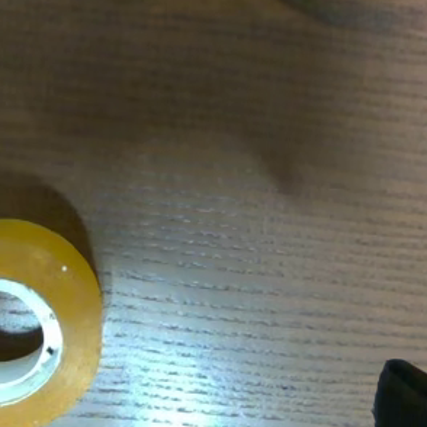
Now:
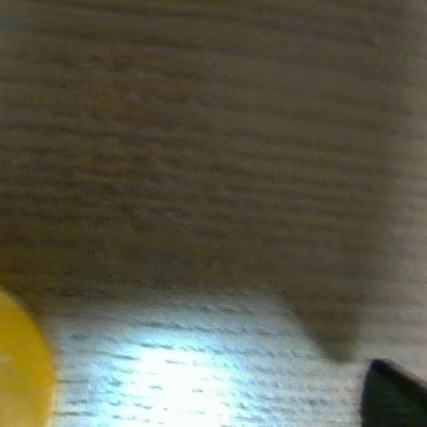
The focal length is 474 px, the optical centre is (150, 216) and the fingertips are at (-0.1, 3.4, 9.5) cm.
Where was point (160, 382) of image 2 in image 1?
[176, 370]
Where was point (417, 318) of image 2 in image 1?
[358, 329]
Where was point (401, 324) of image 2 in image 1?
[347, 333]
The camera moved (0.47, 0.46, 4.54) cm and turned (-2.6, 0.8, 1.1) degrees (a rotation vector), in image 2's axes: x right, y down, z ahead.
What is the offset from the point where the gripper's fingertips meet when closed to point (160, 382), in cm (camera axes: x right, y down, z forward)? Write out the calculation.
Match in image 1: (176, 370)
Lens distortion: small
Without the rotation = (176, 370) rotated by (2.6, -0.8, -1.1) degrees = (172, 346)
Disparity in y = 346 - 382 = -36 px
Pixels from centre = 346 - 216 = 130 px
Depth = (focal length · move down - pixels from centre · move ahead) / disparity = (474 · 0.46 - 130 · 4.54) / (-36) = (218.04 - 590.2) / (-36) = -372.16 / (-36) = 10.3 cm
Right of the camera = (x - centre x) · depth / focal length = (160 - 150) · 10.3 / 474 = 0.2 cm
Down from the camera = (y - centre y) · depth / focal length = (382 - 216) · 10.3 / 474 = 3.6 cm
Offset = (right, down, depth) - fingertips = (0.2, 3.6, 10.3) - (-0.1, 3.4, 9.5) = (0.3, 0.2, 0.8) cm
Would the fingertips close on that exact spot? maybe
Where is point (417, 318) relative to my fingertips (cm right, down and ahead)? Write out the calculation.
Match in image 1: (358, 329)
Lens distortion: small
Without the rotation = (358, 329) rotated by (2.6, -0.8, -1.1) degrees = (350, 302)
Disparity in x = 350 - 417 = -67 px
Pixels from centre = 350 - 150 = 200 px
Depth = (focal length · move right - pixels from centre · move ahead) / disparity = (474 · 0.47 - 200 · 4.54) / (-67) = (222.78 - 908) / (-67) = -685.22 / (-67) = 10.2 cm
Right of the camera = (x - centre x) · depth / focal length = (417 - 150) · 10.2 / 474 = 5.7 cm
Down from the camera = (y - centre y) · depth / focal length = (318 - 216) · 10.2 / 474 = 2.2 cm
Offset = (right, down, depth) - fingertips = (5.7, 2.2, 10.2) - (-0.1, 3.4, 9.5) = (5.8, -1.2, 0.7) cm
Would the fingertips close on that exact spot? no
